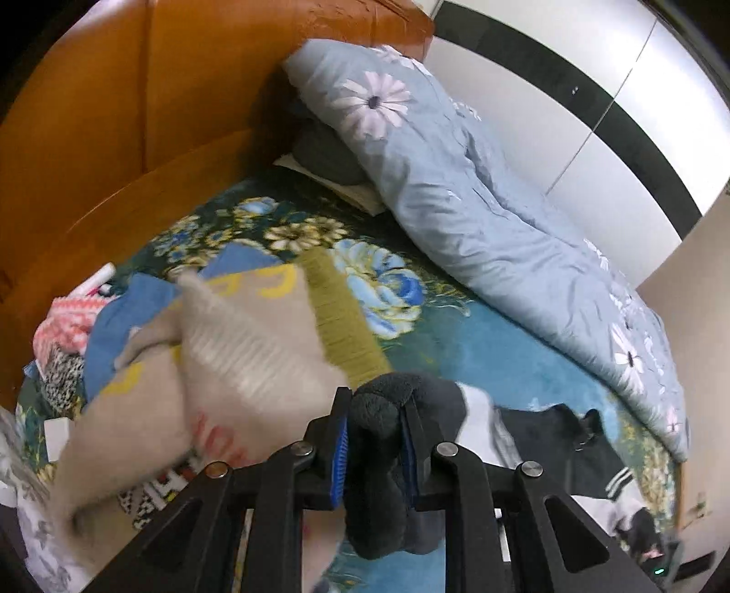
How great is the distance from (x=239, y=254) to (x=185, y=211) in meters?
0.158

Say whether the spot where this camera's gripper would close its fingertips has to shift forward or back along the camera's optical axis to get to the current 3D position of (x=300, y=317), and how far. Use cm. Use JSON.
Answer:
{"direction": "forward", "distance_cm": 16.3}

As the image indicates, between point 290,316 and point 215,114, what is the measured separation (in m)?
0.361

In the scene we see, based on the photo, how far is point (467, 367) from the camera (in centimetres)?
44.1

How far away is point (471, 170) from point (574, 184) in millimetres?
1112

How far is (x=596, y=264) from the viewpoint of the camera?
876 mm

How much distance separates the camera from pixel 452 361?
0.438 meters

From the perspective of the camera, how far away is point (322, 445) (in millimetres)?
78

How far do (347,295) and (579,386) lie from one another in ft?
1.861

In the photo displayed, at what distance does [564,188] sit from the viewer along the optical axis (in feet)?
3.886

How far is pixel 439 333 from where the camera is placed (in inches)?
18.14

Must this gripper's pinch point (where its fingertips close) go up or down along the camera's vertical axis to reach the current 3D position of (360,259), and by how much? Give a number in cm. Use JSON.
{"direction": "up", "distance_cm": 14.3}

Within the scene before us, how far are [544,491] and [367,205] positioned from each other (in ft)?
1.810

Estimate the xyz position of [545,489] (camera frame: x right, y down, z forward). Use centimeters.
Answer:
(4.7, 4.5, 5.4)

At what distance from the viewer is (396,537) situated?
0.099 m

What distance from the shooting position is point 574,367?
538mm

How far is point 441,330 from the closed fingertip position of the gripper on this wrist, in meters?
0.358

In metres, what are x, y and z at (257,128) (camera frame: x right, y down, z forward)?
(-0.213, -0.367, 0.414)

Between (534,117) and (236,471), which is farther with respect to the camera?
(534,117)

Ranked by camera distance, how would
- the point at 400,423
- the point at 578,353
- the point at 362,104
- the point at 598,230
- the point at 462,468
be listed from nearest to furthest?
the point at 462,468 < the point at 400,423 < the point at 362,104 < the point at 578,353 < the point at 598,230

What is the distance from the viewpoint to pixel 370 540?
0.097 m

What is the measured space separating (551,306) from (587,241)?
0.918 metres

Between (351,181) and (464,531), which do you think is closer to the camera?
(464,531)

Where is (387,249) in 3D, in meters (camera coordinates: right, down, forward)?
(0.035, -0.138, 0.530)

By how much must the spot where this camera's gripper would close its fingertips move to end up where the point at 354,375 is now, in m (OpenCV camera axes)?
(-0.016, 0.027, 0.188)

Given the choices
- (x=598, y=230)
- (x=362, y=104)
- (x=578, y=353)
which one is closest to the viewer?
(x=362, y=104)
